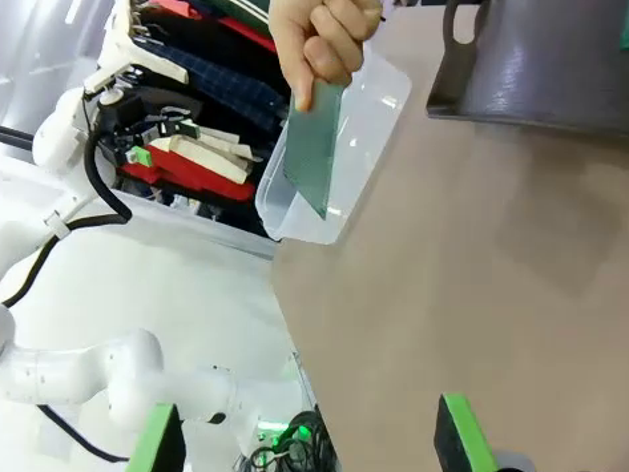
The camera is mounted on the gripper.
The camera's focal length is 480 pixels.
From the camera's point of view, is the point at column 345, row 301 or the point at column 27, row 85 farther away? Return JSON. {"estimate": "point at column 27, row 85"}
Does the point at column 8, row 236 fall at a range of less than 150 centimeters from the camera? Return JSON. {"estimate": true}
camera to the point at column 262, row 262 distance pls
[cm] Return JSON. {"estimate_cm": 219}
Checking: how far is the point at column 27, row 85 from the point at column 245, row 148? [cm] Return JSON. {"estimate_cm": 335}
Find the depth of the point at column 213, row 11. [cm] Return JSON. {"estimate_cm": 160}
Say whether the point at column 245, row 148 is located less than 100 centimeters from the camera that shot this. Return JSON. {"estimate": false}
